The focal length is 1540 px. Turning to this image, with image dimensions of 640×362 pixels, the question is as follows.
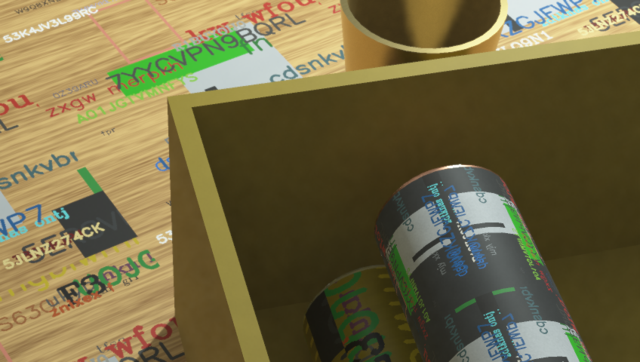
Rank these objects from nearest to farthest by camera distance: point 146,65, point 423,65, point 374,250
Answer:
point 423,65 < point 374,250 < point 146,65

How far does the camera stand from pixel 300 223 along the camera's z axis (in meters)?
0.61

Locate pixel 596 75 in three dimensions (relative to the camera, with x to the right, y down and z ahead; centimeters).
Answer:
(10.7, -4.1, 59.4)

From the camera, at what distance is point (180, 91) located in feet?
2.43

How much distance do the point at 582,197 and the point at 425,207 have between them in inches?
4.72

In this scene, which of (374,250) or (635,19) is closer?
(374,250)

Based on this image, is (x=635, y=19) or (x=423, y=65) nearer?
(x=423, y=65)

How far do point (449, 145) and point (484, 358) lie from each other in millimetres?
122

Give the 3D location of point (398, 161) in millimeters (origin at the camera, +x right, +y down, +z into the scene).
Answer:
(30, -7, 599)

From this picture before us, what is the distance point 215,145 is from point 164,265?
0.350 feet

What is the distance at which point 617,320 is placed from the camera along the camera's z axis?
0.64m

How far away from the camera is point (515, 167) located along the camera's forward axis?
2.031ft

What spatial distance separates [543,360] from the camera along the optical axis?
49.6 centimetres

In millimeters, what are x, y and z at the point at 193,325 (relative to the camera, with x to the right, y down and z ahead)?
(-48, 54, 581)

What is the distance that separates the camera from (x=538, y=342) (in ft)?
1.65

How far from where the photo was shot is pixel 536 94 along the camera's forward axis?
0.59 meters

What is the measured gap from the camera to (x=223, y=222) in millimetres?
511

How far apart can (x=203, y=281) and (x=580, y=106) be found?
17.1 centimetres

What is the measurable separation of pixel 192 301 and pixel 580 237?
0.18m

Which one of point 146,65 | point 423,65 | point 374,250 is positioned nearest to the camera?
point 423,65

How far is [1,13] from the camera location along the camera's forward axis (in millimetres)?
777

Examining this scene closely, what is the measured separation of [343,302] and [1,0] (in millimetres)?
300

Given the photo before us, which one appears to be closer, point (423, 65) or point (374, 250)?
point (423, 65)
